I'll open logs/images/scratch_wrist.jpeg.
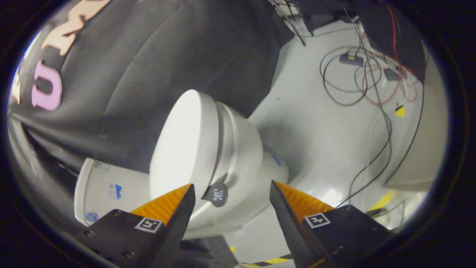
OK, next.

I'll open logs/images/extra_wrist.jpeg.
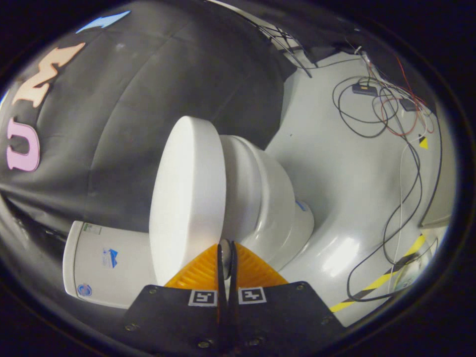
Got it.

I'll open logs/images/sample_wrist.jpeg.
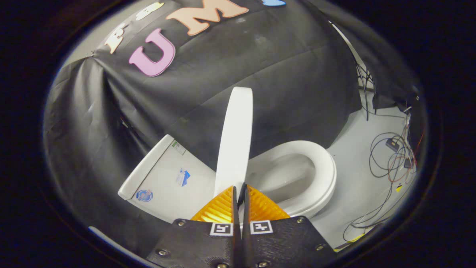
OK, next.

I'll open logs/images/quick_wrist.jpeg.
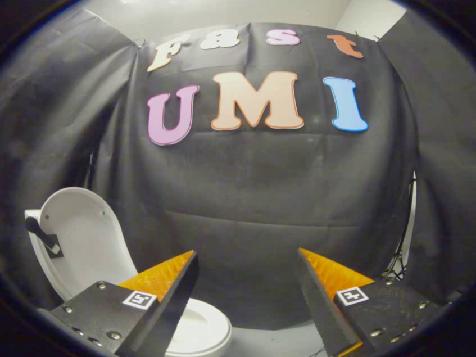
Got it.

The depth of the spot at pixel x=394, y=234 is 517 millimeters.
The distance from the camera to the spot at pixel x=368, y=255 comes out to 525 millimeters.
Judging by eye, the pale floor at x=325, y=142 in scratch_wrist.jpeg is 456 millimeters from the camera.
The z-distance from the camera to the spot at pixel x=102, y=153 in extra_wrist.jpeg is 472 millimeters.
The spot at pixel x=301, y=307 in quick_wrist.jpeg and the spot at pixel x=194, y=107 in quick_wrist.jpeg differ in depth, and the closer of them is the spot at pixel x=301, y=307 in quick_wrist.jpeg.
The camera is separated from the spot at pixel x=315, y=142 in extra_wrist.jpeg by 549 millimeters.
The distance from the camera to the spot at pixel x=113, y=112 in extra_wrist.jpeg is 404 millimeters.
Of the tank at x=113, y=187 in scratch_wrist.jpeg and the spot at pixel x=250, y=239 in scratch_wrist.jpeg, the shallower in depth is the tank at x=113, y=187 in scratch_wrist.jpeg.
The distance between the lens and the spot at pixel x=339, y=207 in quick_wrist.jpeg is 564 millimeters.
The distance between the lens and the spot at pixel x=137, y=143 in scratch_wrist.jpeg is 703 millimeters.
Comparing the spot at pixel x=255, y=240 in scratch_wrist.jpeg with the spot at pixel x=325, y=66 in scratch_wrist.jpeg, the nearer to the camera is the spot at pixel x=255, y=240 in scratch_wrist.jpeg.
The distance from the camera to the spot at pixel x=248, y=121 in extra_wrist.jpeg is 656 millimeters.
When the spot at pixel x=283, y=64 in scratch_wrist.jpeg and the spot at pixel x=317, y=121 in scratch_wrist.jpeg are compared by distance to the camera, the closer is the spot at pixel x=317, y=121 in scratch_wrist.jpeg.
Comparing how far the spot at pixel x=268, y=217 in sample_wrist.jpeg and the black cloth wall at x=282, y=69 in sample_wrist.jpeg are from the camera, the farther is the black cloth wall at x=282, y=69 in sample_wrist.jpeg.
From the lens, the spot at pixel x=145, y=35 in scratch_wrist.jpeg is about 384 millimeters away.
